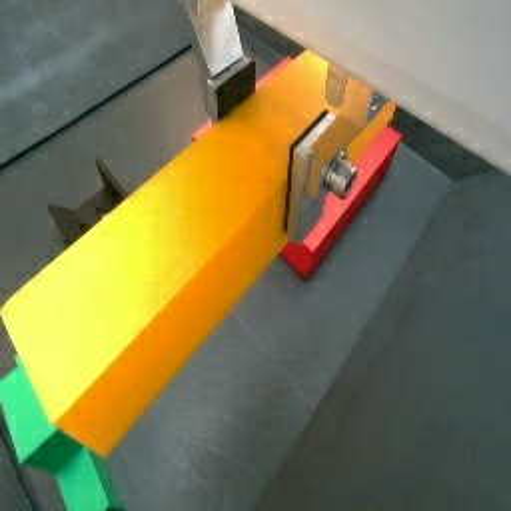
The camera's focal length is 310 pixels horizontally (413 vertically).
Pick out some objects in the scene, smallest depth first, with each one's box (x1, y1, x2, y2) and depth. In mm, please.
1. green block: [0, 359, 82, 473], 247 mm
2. green block: [56, 447, 124, 511], 284 mm
3. black plastic part: [48, 158, 128, 244], 436 mm
4. red block: [281, 128, 401, 279], 451 mm
5. red block: [192, 56, 291, 142], 550 mm

